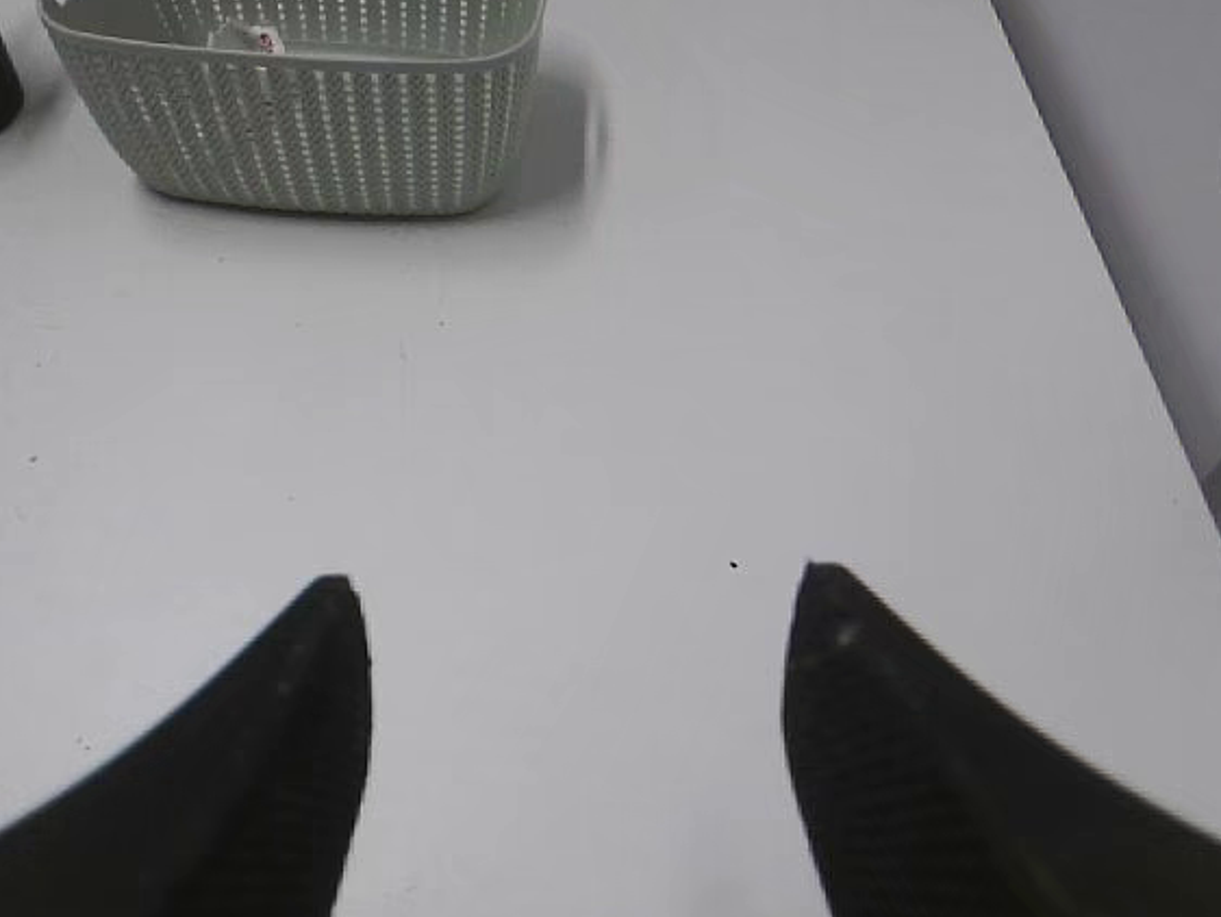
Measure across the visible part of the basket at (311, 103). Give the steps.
Physical span ≈ 18.8 cm
Edge pixels: (72, 83), (533, 83)
Apparent span = 533 − 72 = 461 px
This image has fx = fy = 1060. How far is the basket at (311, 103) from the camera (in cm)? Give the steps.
Depth = focal length × physical span / apparent span = 1060 × 18.8 / 461 = 43.2 cm
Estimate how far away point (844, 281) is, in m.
0.482
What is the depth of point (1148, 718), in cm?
36.1
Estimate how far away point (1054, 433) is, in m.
0.434
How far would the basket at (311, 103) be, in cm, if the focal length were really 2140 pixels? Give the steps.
Depth = focal length × physical span / apparent span = 2140 × 18.8 / 461 = 87.3 cm
